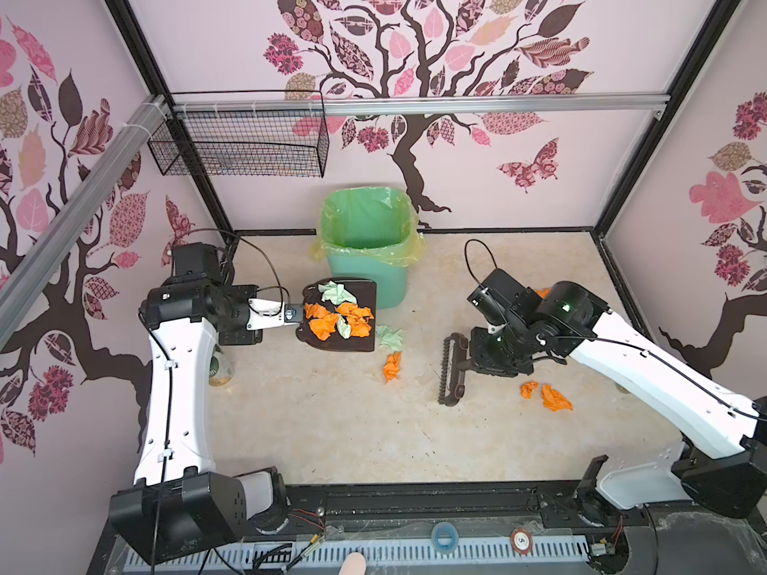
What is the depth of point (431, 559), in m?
0.713
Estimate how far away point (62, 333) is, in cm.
66.1
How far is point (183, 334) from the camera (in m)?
0.463
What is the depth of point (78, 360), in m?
0.693
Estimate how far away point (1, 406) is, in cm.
55.7
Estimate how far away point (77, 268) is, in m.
0.690
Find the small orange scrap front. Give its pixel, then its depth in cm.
(526, 390), 89.8 cm
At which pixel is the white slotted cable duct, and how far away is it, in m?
(298, 554), 0.708 m
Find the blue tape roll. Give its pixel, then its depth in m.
(444, 535), 0.727 m
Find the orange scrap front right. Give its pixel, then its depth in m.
(552, 397), 0.877 m
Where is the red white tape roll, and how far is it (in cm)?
(521, 541), 72.3 cm
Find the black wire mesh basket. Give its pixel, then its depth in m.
(296, 145), 0.839 m
